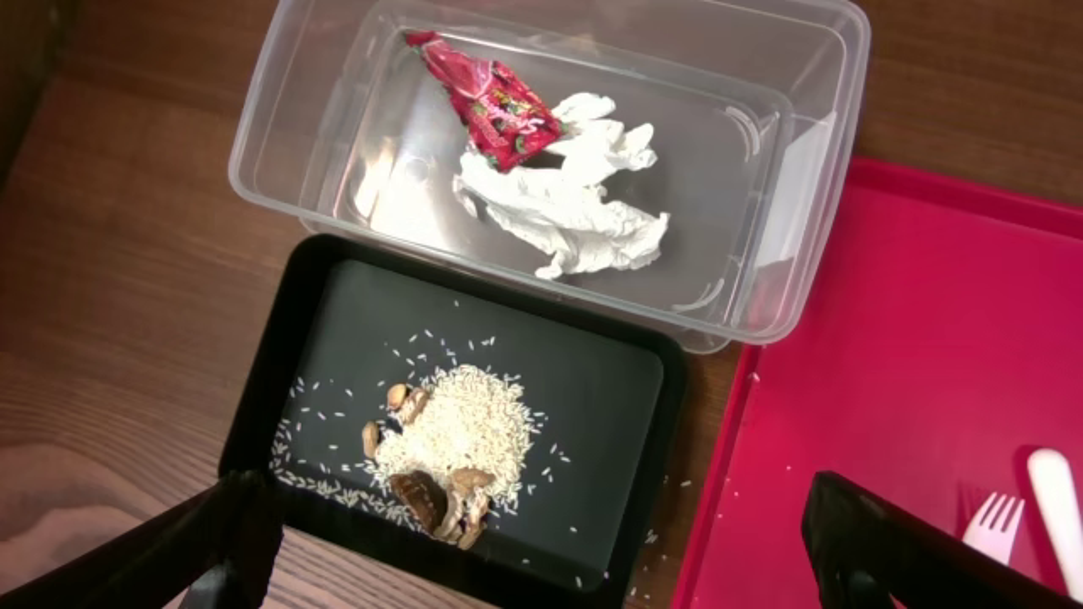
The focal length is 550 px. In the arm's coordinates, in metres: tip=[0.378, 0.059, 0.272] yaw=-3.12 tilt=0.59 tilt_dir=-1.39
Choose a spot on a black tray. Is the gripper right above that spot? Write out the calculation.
Black tray: pixel (362, 298)
Where the gripper would land: (585, 409)
Error right in the picture: about -0.158 m
Error up in the picture: about 0.076 m
Picture right, in the arm's axes = (cos(yaw), sin(yaw)) = (cos(-3.12), sin(-3.12)) = (-1.000, -0.022)
Picture up, in the arm's axes = (-sin(yaw), cos(yaw)) = (0.022, -1.000)
Move = error right * picture right + error up * picture up = -0.158 * (-1.000, -0.022) + 0.076 * (0.022, -1.000) = (0.160, -0.073) m
New position = tip + move = (0.378, 0.059) + (0.160, -0.073) = (0.538, -0.014) m
Distance to move = sqrt(0.160^2 + (-0.073)^2) = 0.176 m
Lined up (within 0.02 m)? 0.176 >= 0.02, so no
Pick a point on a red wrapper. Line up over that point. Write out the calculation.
Red wrapper: pixel (513, 126)
Where the gripper would land: (585, 409)
Error right in the picture: about -0.045 m
Error up in the picture: about 0.186 m
Picture right, in the arm's axes = (cos(yaw), sin(yaw)) = (cos(-3.12), sin(-3.12)) = (-1.000, -0.022)
Picture up, in the arm's axes = (-sin(yaw), cos(yaw)) = (0.022, -1.000)
Move = error right * picture right + error up * picture up = -0.045 * (-1.000, -0.022) + 0.186 * (0.022, -1.000) = (0.049, -0.185) m
New position = tip + move = (0.378, 0.059) + (0.049, -0.185) = (0.427, -0.126) m
Distance to move = sqrt(0.049^2 + (-0.185)^2) = 0.191 m
Lined up before the move (within 0.02 m)? 0.191 >= 0.02, so no
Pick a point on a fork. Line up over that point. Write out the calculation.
Fork: pixel (990, 530)
Where the gripper would land: (585, 409)
Error right in the picture: about 0.248 m
Error up in the picture: about -0.070 m
Picture right, in the arm's axes = (cos(yaw), sin(yaw)) = (cos(-3.12), sin(-3.12)) = (-1.000, -0.022)
Picture up, in the arm's axes = (-sin(yaw), cos(yaw)) = (0.022, -1.000)
Move = error right * picture right + error up * picture up = 0.248 * (-1.000, -0.022) + (-0.070) * (0.022, -1.000) = (-0.250, 0.065) m
New position = tip + move = (0.378, 0.059) + (-0.250, 0.065) = (0.128, 0.124) m
Distance to move = sqrt((-0.250)^2 + 0.065^2) = 0.258 m
Lined up before the move (within 0.02 m)? 0.258 >= 0.02, so no
